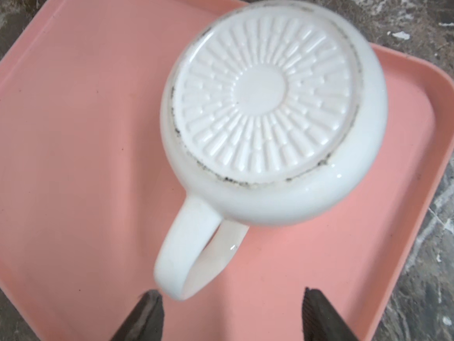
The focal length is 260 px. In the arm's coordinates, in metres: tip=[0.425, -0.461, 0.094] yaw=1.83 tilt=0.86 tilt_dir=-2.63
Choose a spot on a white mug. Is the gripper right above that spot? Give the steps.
White mug: pixel (267, 109)
Spot straight below the gripper: (264, 285)
Gap right in the image ≈ 0.018 m
Gap up in the image ≈ 0.064 m
Image right, in the arm's axes = (cos(yaw), sin(yaw)) = (cos(1.83), sin(1.83)) = (-0.256, 0.967)
Image up, in the arm's axes = (-sin(yaw), cos(yaw)) = (-0.967, -0.256)
Move = gap right × image right + gap up × image up = 0.018 × (-0.256, 0.967) + 0.064 × (-0.967, -0.256) = (-0.066, 0.001) m
Goal = tip + move = (0.425, -0.461) + (-0.066, 0.001) = (0.359, -0.460) m
Length of the move = √((-0.066)² + 0.001²) = 0.066 m
Lined up (within 0.02 m)? 0.066 ≥ 0.02, so no
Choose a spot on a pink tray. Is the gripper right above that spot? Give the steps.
Pink tray: pixel (44, 162)
Spot straight below the gripper: (264, 285)
Gap right in the image ≈ -0.188 m
Gap up in the image ≈ 0.088 m
Image right, in the arm's axes = (cos(yaw), sin(yaw)) = (cos(1.83), sin(1.83)) = (-0.256, 0.967)
Image up, in the arm's axes = (-sin(yaw), cos(yaw)) = (-0.967, -0.256)
Move = gap right × image right + gap up × image up = -0.188 × (-0.256, 0.967) + 0.088 × (-0.967, -0.256) = (-0.037, -0.204) m
Goal = tip + move = (0.425, -0.461) + (-0.037, -0.204) = (0.388, -0.665) m
Length of the move = √((-0.037)² + (-0.204)²) = 0.207 m
Lined up (within 0.02 m)? 0.207 ≥ 0.02, so no
